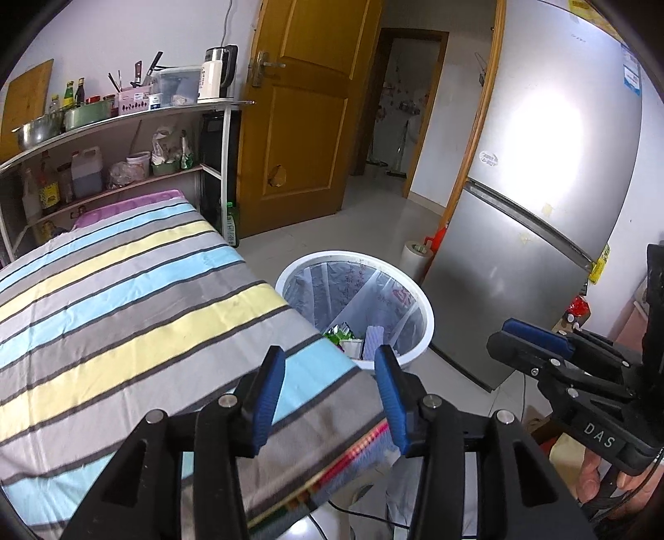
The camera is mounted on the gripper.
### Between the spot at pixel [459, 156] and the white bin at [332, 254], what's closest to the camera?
white bin at [332, 254]

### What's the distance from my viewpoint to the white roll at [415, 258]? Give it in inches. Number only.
39.1

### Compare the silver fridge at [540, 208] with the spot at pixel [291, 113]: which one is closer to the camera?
silver fridge at [540, 208]

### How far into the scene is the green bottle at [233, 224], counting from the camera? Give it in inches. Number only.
44.9

